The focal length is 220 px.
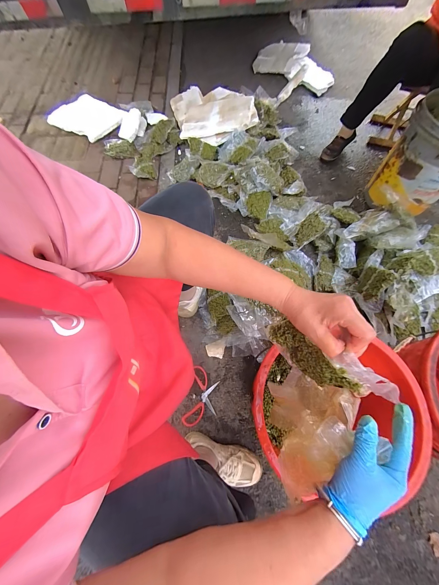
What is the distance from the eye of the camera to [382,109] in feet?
4.633

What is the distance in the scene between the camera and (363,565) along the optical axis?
0.612 m

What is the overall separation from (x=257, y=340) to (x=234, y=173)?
0.725 m

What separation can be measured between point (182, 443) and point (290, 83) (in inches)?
73.79

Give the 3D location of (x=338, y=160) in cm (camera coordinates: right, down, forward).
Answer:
(62.3, -69.0, 117.2)

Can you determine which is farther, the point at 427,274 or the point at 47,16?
the point at 47,16

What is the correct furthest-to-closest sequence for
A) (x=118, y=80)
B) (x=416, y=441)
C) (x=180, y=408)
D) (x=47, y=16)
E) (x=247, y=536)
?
(x=118, y=80)
(x=47, y=16)
(x=180, y=408)
(x=416, y=441)
(x=247, y=536)

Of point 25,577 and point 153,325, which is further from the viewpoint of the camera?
point 153,325

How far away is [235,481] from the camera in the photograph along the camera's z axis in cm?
63.8

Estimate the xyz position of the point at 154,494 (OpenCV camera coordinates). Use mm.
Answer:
(-93, 290, 322)

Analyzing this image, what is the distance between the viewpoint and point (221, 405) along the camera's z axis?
75.6 cm

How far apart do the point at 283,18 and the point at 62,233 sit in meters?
1.534

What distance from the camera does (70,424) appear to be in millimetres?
209

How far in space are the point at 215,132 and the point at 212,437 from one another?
133.0cm

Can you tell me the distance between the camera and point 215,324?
81.8 cm

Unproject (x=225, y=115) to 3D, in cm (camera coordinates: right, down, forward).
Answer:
(3.0, -86.0, 109.3)

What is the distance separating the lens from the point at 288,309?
30.6cm

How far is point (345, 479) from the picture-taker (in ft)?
0.855

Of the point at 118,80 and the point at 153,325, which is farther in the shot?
the point at 118,80

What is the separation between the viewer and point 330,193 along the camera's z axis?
43.12 inches

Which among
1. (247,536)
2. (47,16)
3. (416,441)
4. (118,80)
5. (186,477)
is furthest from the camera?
(118,80)

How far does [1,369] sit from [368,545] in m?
1.002

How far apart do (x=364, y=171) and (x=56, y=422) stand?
1491 millimetres
